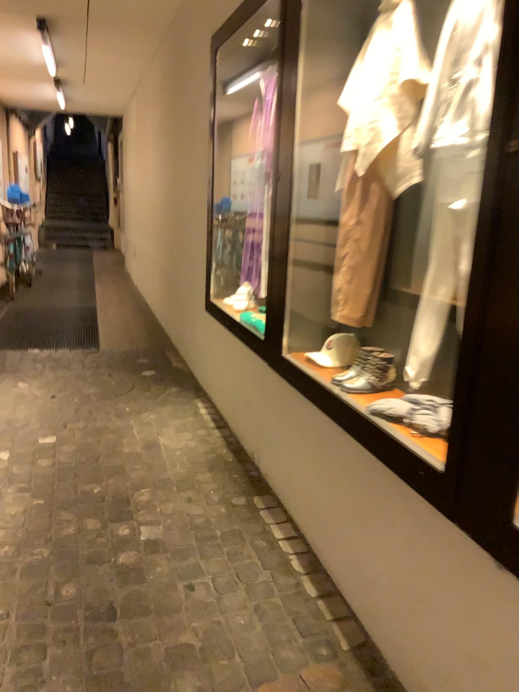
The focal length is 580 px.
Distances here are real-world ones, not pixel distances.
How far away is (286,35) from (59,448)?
6.90 feet

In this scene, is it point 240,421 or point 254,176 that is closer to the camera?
point 240,421

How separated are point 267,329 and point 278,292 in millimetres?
190

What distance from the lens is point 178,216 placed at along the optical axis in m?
4.52

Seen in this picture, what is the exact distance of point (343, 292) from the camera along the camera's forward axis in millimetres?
2143

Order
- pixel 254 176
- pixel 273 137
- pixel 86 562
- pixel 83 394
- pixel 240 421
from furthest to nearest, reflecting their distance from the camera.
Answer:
pixel 83 394, pixel 254 176, pixel 240 421, pixel 273 137, pixel 86 562

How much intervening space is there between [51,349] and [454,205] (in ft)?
12.1

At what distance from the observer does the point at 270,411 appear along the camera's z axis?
8.42 feet

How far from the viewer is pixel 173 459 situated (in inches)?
111

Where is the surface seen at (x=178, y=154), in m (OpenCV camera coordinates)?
(-0.62, -1.42, 4.45)

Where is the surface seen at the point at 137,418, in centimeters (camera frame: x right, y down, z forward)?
(-68, 46, 327)

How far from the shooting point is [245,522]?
230cm

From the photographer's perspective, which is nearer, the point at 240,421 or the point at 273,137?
the point at 273,137

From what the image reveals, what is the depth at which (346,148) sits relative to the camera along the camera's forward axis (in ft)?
6.91

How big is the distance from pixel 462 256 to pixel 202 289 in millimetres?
2506

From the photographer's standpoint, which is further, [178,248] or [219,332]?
[178,248]

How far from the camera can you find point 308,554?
2.12m

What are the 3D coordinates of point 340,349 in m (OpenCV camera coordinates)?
(0.32, 0.04, 2.23)

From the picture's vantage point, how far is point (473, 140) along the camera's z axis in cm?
150

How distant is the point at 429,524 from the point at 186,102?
11.9 feet

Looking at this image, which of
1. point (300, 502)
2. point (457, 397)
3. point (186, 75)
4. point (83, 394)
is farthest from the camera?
point (186, 75)

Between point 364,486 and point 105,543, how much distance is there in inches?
38.9

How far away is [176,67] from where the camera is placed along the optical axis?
4.57m
